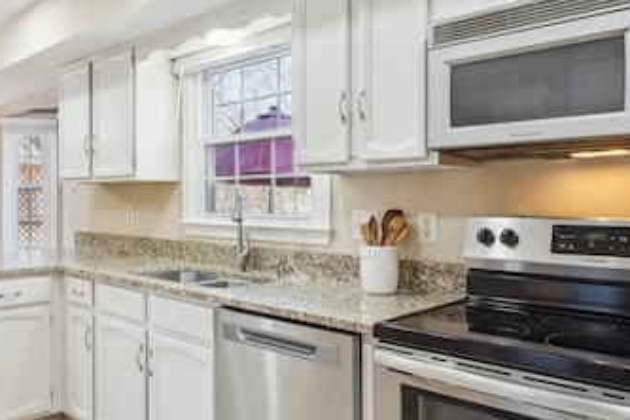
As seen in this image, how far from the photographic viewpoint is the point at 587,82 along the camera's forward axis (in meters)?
1.81

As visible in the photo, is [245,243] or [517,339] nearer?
[517,339]

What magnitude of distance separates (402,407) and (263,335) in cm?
53

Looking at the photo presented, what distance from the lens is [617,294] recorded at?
1989 millimetres

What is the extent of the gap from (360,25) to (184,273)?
1.60m

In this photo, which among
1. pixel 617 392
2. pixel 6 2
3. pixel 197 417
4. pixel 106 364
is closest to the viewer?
pixel 617 392

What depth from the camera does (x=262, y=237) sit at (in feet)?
10.0

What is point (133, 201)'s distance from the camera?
12.5ft

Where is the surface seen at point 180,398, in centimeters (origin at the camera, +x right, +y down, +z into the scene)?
(-55, 77, 253)

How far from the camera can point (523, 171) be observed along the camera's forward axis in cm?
226

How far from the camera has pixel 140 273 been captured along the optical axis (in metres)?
2.95

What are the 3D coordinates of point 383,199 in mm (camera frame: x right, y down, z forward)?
(260, -46, 2608)

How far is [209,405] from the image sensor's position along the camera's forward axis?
241 centimetres

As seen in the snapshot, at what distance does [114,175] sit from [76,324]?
858 millimetres

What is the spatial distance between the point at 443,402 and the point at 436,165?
0.76m

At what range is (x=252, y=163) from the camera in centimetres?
326

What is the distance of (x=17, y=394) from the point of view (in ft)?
9.95

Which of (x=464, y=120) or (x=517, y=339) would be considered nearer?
(x=517, y=339)

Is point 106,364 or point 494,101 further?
point 106,364

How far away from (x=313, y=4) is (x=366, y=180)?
747mm

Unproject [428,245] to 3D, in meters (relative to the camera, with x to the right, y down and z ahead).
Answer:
(0.41, 0.13, 2.47)

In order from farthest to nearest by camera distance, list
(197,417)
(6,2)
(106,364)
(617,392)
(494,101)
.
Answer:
(6,2) > (106,364) > (197,417) > (494,101) > (617,392)

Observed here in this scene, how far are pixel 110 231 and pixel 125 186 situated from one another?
348 mm
